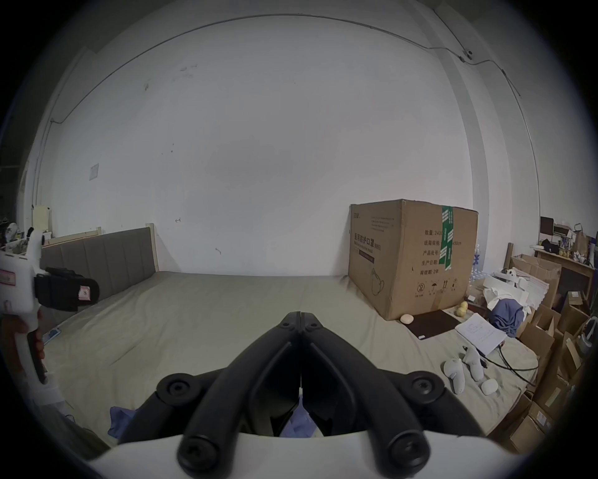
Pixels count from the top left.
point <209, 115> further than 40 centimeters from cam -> Yes
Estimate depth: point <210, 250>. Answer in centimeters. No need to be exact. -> Around 118 centimeters
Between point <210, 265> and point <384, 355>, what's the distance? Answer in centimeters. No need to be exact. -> Around 120 centimeters
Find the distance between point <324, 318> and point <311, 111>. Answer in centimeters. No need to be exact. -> Around 130 centimeters
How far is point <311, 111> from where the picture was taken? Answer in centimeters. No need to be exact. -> Around 106 centimeters
